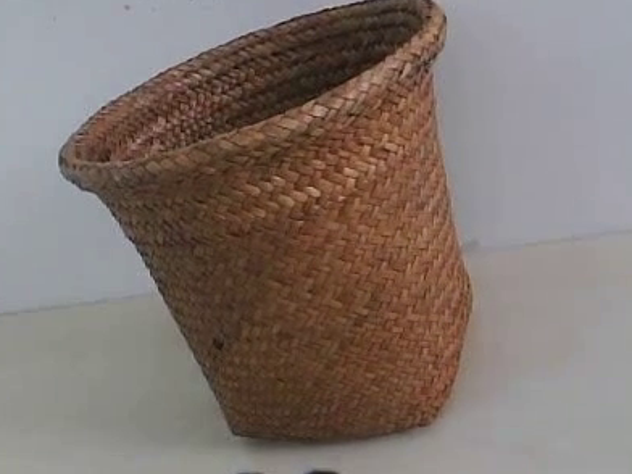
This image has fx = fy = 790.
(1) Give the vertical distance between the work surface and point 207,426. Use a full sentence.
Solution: Relative to the work surface, the height of point 207,426 is 0 millimeters.
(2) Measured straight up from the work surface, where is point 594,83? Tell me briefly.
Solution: Point 594,83 is 129 millimeters above the work surface.
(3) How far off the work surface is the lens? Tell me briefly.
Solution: The camera is 356 millimeters above the work surface.
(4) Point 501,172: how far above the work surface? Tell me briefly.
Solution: Point 501,172 is 74 millimeters above the work surface.
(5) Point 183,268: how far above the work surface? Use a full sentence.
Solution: Relative to the work surface, the height of point 183,268 is 166 millimeters.
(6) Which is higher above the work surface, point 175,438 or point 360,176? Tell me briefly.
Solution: Of point 175,438 and point 360,176, point 360,176 is higher.
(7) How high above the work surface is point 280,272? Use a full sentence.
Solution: Measured up from the work surface, point 280,272 is at 152 millimeters.
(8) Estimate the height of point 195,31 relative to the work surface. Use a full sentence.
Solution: Relative to the work surface, the height of point 195,31 is 248 millimeters.
